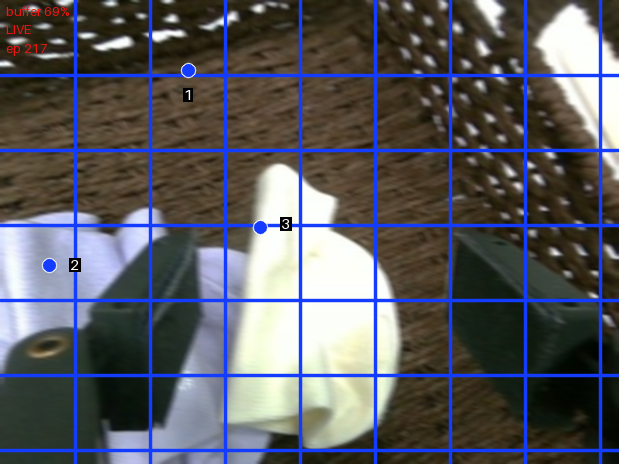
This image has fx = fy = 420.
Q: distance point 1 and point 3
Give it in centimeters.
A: 9.5 cm
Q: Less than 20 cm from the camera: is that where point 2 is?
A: yep
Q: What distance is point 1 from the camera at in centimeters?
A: 18.9 cm
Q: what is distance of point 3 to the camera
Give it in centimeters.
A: 14.1 cm
